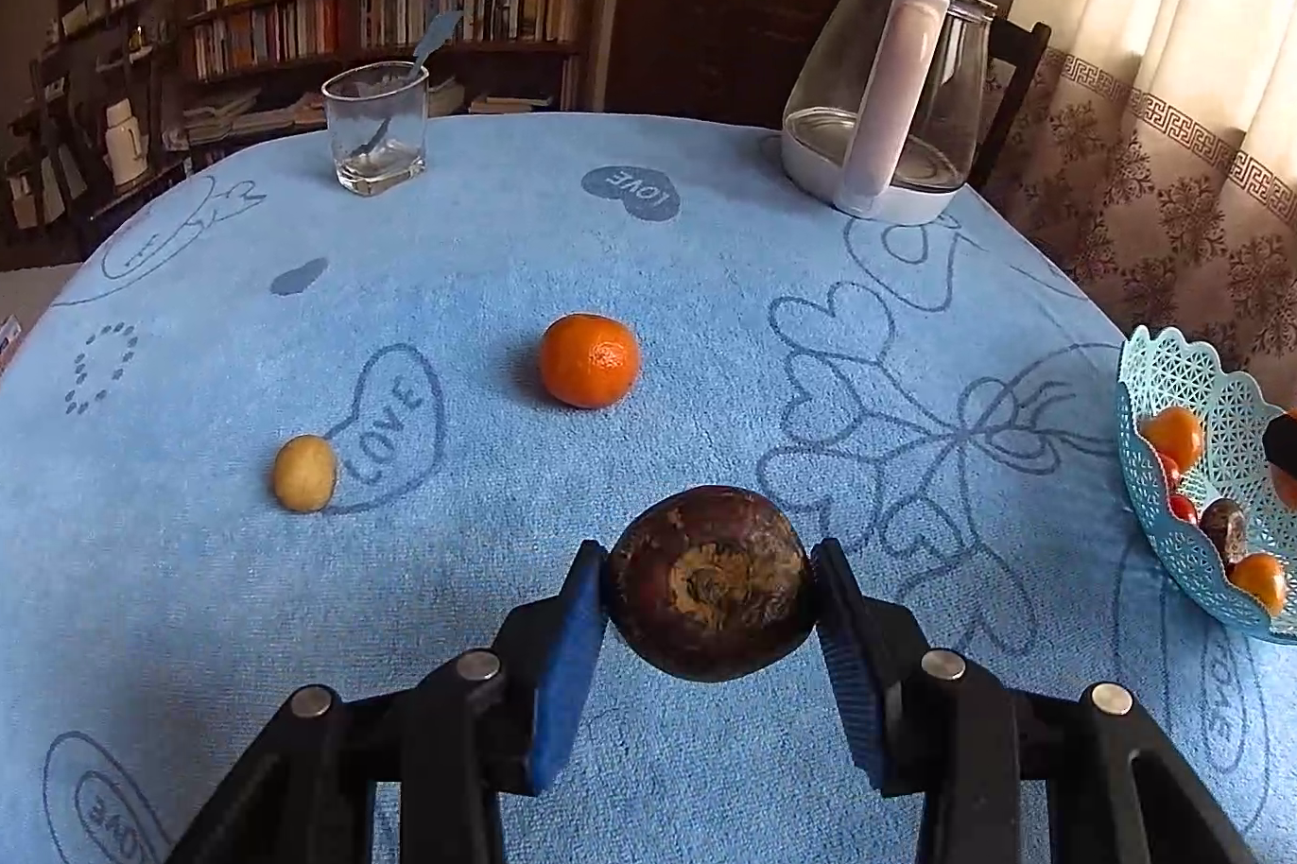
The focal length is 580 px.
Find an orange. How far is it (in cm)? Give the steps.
Position in the image: (586, 355)
Edge pixels: (539, 360), (639, 360)
Span in pixels = 639 - 539 = 100 px
Actual span ~ 3.8 cm
Depth = focal length * actual span / span in pixels = 580 * 3.8 / 100 = 22.0 cm
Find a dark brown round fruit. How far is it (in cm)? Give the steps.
Position in the image: (713, 598)
Edge pixels: (619, 630), (799, 541)
Span in pixels = sqrt((799 - 619)**2 + (630 - 541)**2) = 201 px
Actual span ~ 3.9 cm
Depth = focal length * actual span / span in pixels = 580 * 3.9 / 201 = 11.3 cm
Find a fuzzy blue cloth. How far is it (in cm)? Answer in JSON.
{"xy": [912, 389], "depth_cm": 26.7}
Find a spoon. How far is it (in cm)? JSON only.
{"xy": [444, 23], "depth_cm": 25.3}
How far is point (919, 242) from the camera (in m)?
0.382
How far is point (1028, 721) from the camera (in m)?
0.068
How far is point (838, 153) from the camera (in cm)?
38.7
